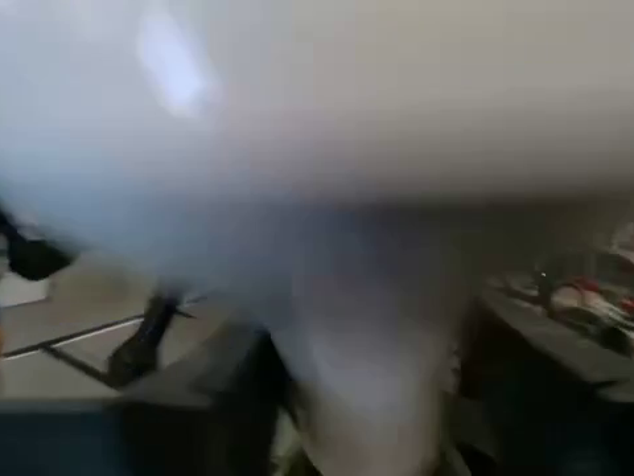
Of the spot at pixel (x=503, y=435) and the spot at pixel (x=589, y=381), the shallower in depth is the spot at pixel (x=589, y=381).
From the viewpoint of this photo, the spot at pixel (x=251, y=452) is 7.1 centimetres away.
The spot at pixel (x=522, y=430) sits 7.5 centimetres from the camera.
The actual distance between the spot at pixel (x=531, y=325) and the spot at pixel (x=251, y=452) is close to 5.5 centimetres.
